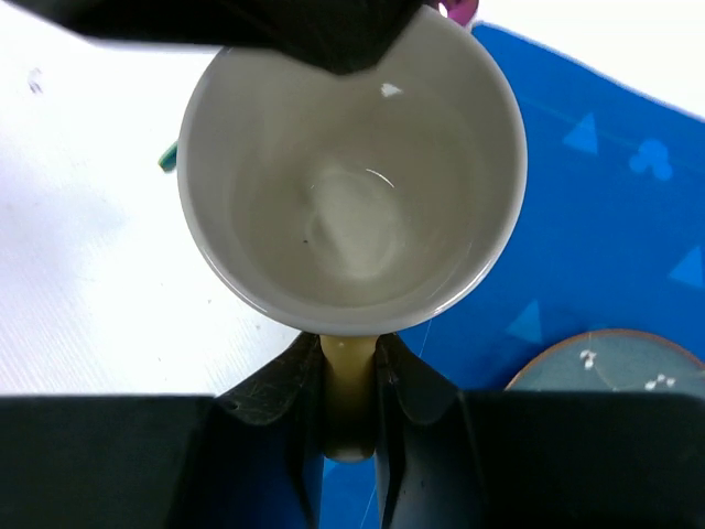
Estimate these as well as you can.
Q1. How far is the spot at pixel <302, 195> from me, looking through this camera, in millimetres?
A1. 148

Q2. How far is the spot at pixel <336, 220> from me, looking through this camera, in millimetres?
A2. 153

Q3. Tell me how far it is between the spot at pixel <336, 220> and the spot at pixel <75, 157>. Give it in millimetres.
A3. 251

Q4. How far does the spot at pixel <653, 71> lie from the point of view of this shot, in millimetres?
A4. 346

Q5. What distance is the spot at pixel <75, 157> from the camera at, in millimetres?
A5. 305

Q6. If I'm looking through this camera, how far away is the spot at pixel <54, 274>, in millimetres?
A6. 302

